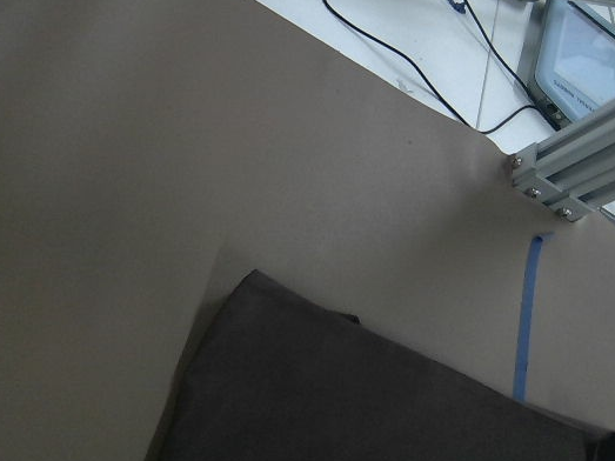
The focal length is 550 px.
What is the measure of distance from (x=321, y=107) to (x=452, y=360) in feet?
0.61

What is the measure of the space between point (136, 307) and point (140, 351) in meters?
0.02

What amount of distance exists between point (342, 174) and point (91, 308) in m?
0.18

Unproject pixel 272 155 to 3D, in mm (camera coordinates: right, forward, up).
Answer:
(-22, 338, 46)

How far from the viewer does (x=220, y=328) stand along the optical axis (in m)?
0.28

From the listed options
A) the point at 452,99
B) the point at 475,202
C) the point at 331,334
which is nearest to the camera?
the point at 331,334

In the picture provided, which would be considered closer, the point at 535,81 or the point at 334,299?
the point at 334,299

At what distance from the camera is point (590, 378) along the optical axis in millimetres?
398

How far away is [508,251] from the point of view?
1.321 feet

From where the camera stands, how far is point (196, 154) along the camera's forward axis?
31.5cm

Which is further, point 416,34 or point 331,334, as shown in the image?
point 416,34

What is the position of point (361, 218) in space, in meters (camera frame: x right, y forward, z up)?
(0.035, 0.353, 0.008)

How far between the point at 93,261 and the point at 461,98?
466mm

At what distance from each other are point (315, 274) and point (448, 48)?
0.41m

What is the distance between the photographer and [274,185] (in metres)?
0.33

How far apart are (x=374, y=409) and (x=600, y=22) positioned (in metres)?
0.68

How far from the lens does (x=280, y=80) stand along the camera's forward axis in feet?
1.19

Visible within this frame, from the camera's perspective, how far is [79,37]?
30.6cm

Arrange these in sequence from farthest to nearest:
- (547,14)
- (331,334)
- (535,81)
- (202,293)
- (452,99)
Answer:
(547,14)
(535,81)
(452,99)
(331,334)
(202,293)

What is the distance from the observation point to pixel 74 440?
23.9 cm

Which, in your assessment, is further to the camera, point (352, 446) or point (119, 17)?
point (119, 17)

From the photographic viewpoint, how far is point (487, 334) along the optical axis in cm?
36.8

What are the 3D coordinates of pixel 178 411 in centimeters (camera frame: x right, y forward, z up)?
(-6.2, 26.2, -8.6)
